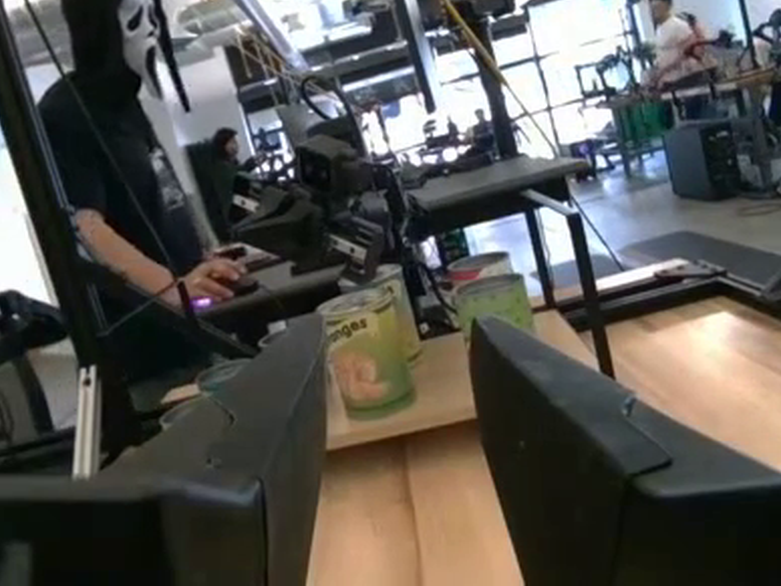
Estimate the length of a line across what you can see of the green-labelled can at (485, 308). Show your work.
Physical span ≈ 6.1 cm
Endpoints: (457, 314), (528, 300)
Span in pixels = √((528 - 457)² + (314 - 300)²) = 72 px
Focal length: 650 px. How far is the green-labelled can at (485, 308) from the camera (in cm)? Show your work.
Depth = focal length · physical span / span in pixels = 650 · 6.1 / 72 = 55.1 cm
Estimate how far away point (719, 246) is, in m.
3.696
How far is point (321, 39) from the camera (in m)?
5.267
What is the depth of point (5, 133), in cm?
71.3
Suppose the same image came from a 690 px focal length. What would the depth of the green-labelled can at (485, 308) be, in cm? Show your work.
Depth = focal length · physical span / span in pixels = 690 · 6.1 / 72 = 58.5 cm
